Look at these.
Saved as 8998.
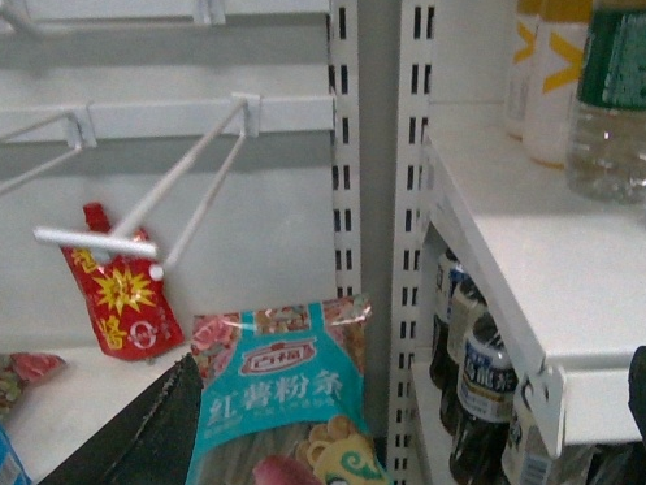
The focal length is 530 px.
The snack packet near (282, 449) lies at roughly 15.8 inches from the camera.
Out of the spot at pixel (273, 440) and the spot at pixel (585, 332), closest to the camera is the spot at pixel (585, 332).
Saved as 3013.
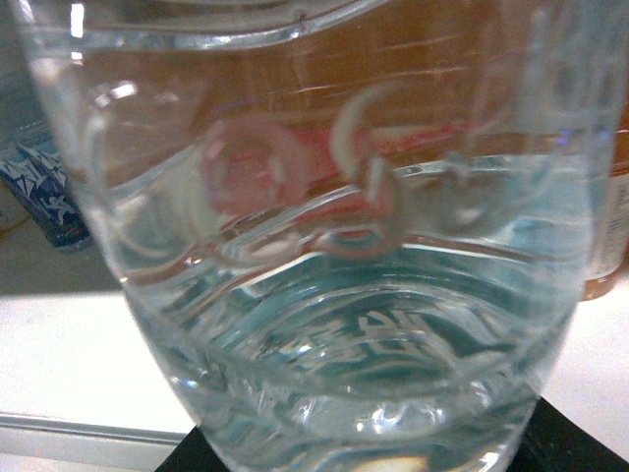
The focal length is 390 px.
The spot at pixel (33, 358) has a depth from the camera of 14.1 inches.
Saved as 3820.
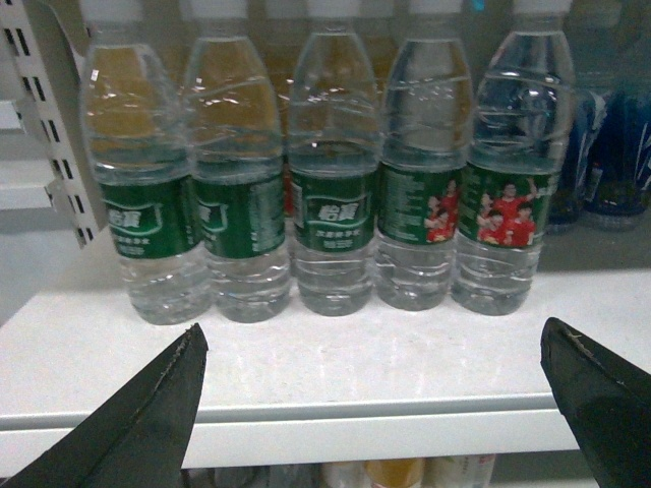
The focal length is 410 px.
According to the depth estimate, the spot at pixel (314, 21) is 9.4 inches from the camera.
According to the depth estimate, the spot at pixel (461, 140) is 10.5 inches from the camera.
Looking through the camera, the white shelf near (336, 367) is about 11.0 inches away.
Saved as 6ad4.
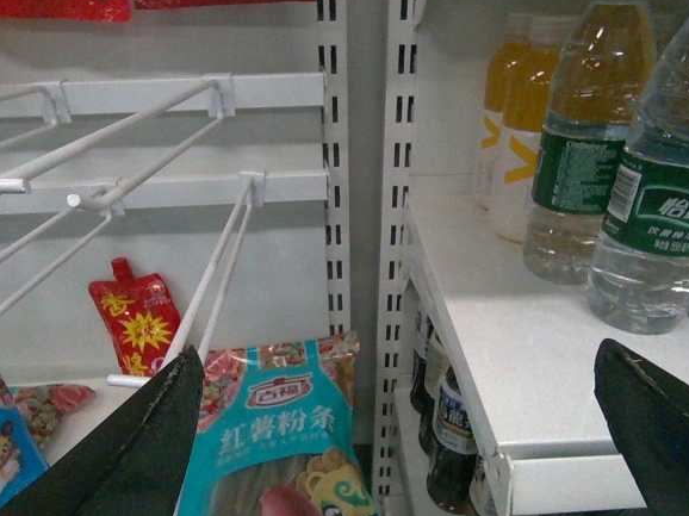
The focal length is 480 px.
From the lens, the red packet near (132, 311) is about 22.3 inches away.
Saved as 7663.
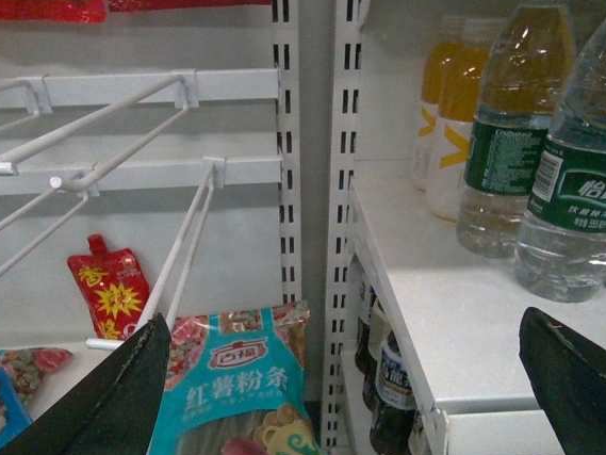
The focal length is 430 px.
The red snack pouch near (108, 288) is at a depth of 22.2 inches.
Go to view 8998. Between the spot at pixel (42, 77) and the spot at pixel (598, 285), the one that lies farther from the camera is the spot at pixel (42, 77).
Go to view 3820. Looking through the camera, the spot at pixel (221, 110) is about 9.5 inches away.
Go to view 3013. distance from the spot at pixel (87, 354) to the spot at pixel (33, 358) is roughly 2.4 inches
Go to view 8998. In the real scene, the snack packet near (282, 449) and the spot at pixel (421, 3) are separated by 15.5 inches, point to point.
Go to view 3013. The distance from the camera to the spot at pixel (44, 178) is 17.2 inches.
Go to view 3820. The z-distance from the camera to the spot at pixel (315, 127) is 10.1 inches.
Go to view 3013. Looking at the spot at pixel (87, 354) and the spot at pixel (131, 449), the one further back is the spot at pixel (87, 354).
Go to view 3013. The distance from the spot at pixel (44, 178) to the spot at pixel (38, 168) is 0.5 inches.
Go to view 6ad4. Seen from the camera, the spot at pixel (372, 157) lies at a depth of 21.0 inches.
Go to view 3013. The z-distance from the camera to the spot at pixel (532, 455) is 2.6 inches.
